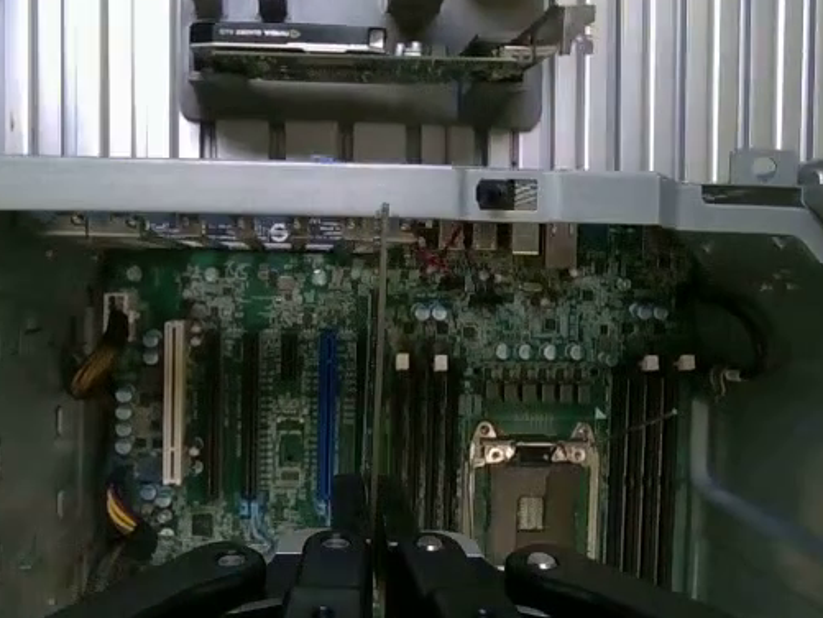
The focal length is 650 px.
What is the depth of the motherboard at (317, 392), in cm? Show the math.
Actual size: about 27.7 cm
Edge pixels: (114, 392), (613, 392)
Size in pixels = 613 - 114 = 499 px
Distance = focal length * actual size / size in pixels = 650 * 27.7 / 499 = 36.1 cm
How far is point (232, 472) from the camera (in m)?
0.36
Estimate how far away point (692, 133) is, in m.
0.39
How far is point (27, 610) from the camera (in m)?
0.26
